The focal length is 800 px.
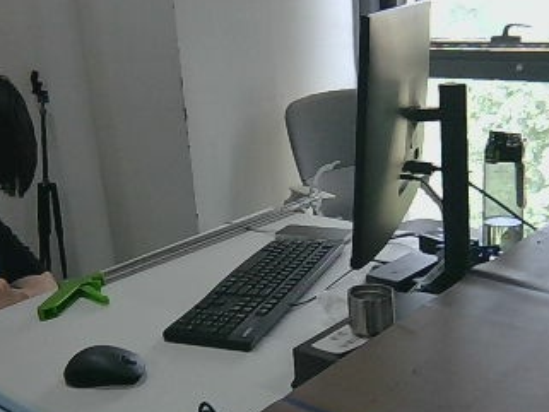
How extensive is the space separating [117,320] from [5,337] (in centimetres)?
16.6

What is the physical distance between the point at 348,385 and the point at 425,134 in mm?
585

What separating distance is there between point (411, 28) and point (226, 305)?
49.3 centimetres

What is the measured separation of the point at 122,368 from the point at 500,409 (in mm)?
508

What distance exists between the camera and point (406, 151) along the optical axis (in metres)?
1.199

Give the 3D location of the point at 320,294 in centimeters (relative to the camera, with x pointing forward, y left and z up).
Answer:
(124.6, -7.3, -14.0)

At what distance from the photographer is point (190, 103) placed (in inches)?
93.30

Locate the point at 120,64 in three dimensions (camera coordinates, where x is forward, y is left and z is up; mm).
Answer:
(2456, 464, 426)

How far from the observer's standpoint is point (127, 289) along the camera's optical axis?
135.8 cm

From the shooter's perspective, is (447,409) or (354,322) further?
(354,322)

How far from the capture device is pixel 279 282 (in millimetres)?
1294

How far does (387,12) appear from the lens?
40.46 inches

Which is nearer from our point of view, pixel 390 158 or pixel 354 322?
pixel 354 322

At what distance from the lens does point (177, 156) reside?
95.20 inches

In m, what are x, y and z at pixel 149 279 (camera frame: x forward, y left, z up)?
(1.398, 0.220, -0.130)

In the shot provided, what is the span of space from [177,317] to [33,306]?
0.842ft

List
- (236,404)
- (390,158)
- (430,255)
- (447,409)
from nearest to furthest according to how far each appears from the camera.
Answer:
1. (447,409)
2. (236,404)
3. (390,158)
4. (430,255)

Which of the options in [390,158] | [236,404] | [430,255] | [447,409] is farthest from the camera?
[430,255]

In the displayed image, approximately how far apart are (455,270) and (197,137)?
1317 mm

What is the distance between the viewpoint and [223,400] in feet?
3.171

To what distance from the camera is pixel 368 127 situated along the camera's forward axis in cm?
97.4

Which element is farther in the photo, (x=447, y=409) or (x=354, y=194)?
(x=354, y=194)

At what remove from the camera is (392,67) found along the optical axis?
1.070 meters
